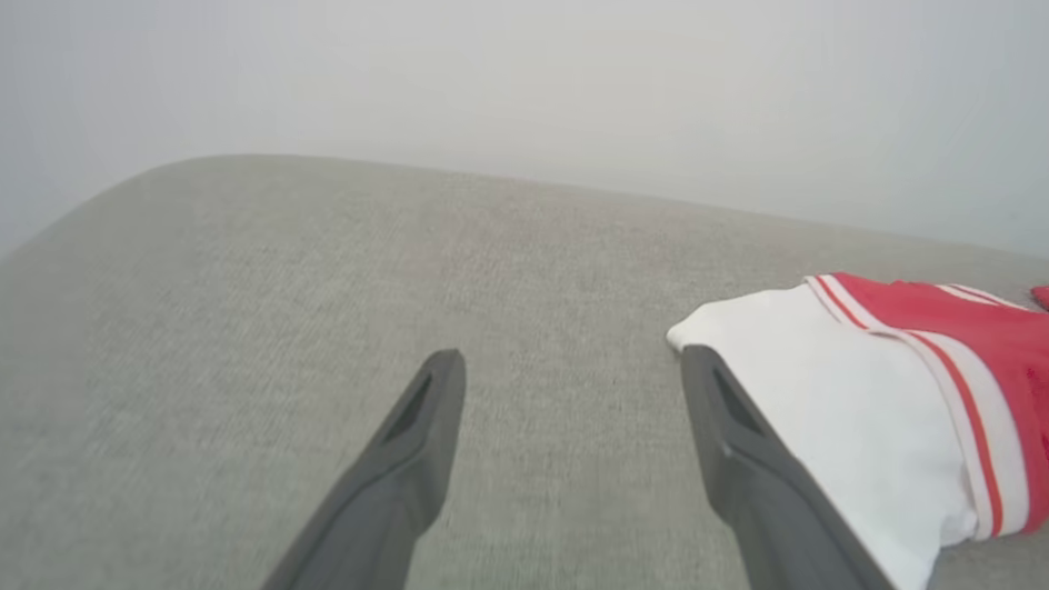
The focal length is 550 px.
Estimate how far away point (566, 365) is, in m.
0.235
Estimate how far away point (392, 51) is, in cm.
52.4
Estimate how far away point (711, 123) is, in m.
0.562
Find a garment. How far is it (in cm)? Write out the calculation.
Location: (841, 386)
Opposite edges: (745, 296), (967, 538)
Apparent span = sqrt((967 - 745)**2 + (538 - 296)**2) = 328 px
Real span ~ 13.0 cm
Distance = focal length * real span / apparent span = 550 * 13.0 / 328 = 21.8 cm
